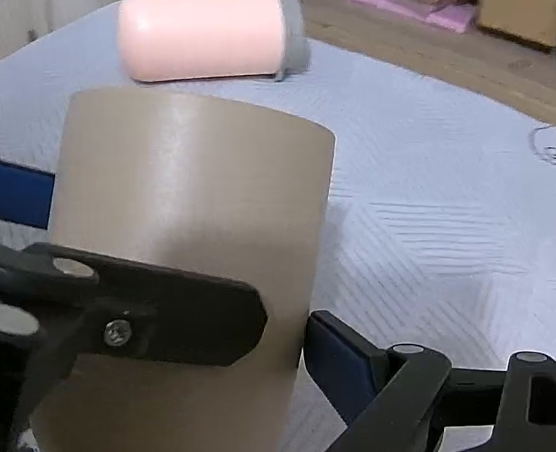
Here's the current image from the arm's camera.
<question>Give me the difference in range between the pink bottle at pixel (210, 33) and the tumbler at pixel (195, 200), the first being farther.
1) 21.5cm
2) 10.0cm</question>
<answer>1</answer>
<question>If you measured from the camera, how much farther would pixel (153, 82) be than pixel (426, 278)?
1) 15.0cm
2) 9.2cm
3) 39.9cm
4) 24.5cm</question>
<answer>2</answer>
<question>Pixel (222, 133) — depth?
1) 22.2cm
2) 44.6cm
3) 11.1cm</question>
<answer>3</answer>
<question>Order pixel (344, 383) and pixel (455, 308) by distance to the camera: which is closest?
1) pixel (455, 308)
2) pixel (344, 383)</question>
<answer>2</answer>
